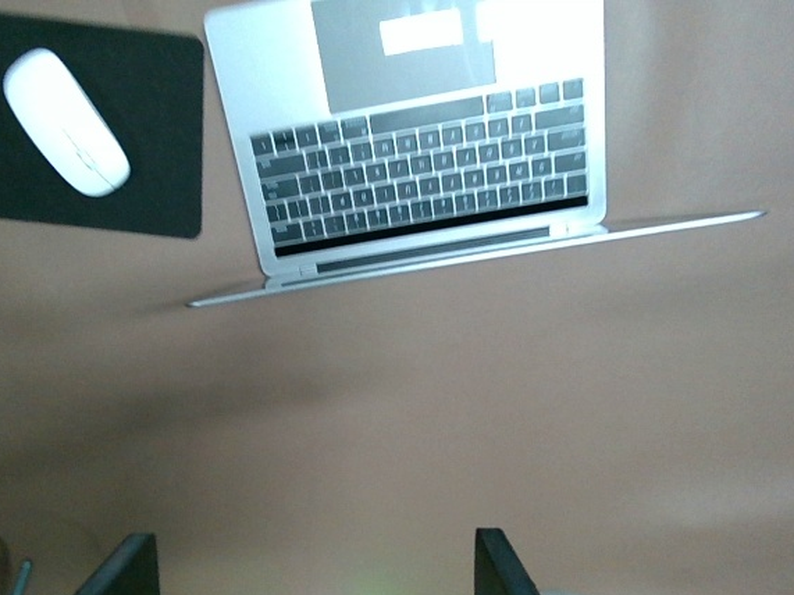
| fingertip proximity the laptop or the white mouse at column 50, row 104 | the laptop |
